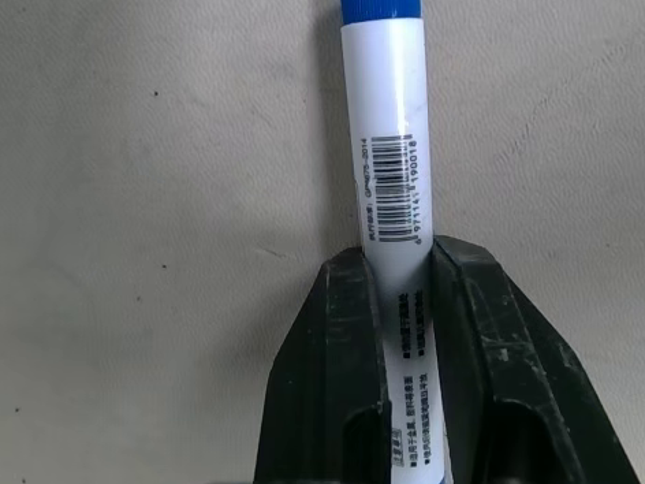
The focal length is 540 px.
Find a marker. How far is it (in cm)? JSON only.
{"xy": [381, 33], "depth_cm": 8.0}
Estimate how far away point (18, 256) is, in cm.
10.2
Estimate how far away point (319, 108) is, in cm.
9.6
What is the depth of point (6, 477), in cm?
11.8
